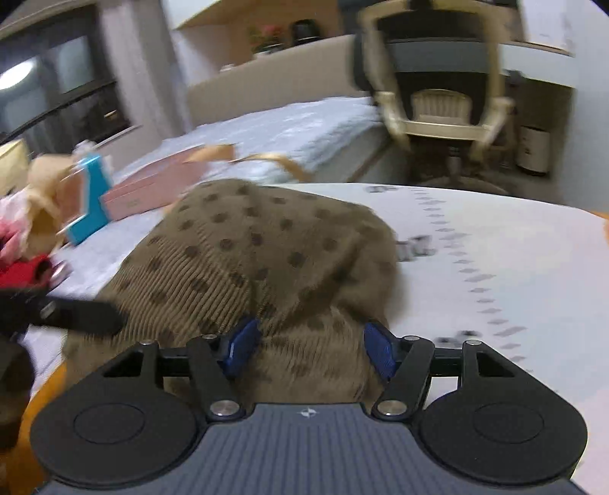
- d_depth(the spot at pixel 338,69, the blue box at 90,198): 26.0 inches
- farther of the mat at 495,267 and the pink box at 152,187: The pink box
- viewer distance to the cream-framed chair at 438,99: 31.3 inches
